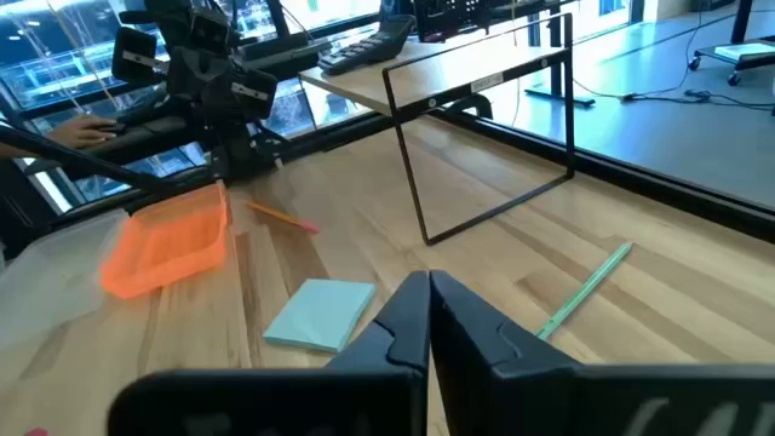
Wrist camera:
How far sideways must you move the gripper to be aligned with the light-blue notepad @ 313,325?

left 3.2in

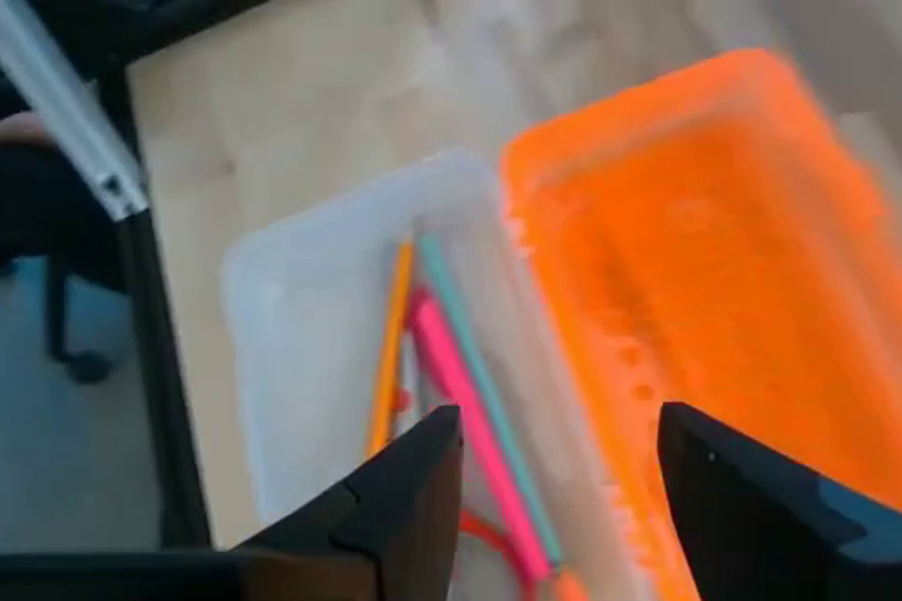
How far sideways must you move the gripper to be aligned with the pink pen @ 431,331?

left 1.9in

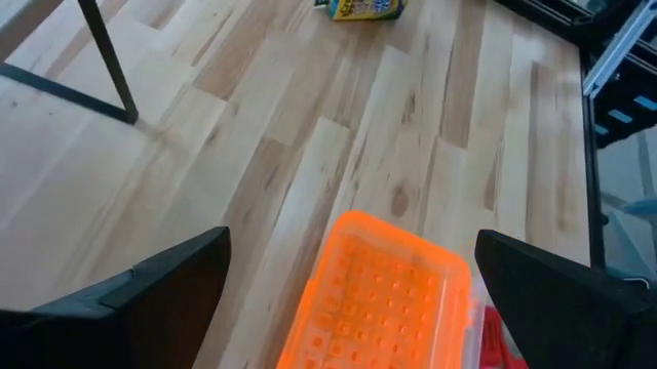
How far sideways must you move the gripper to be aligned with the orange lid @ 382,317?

right 1.3in

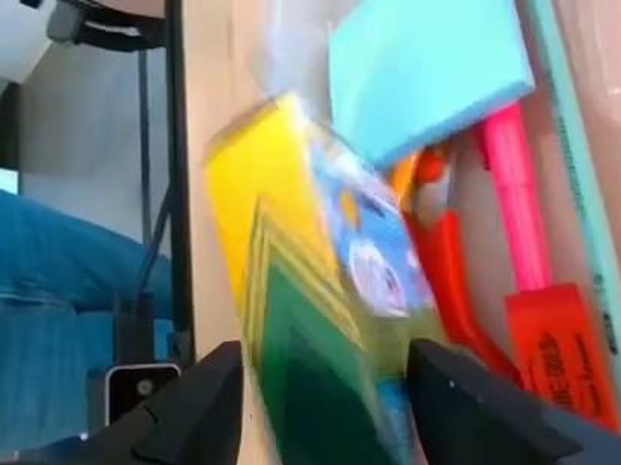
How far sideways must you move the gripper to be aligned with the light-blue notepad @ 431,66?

right 1.4in

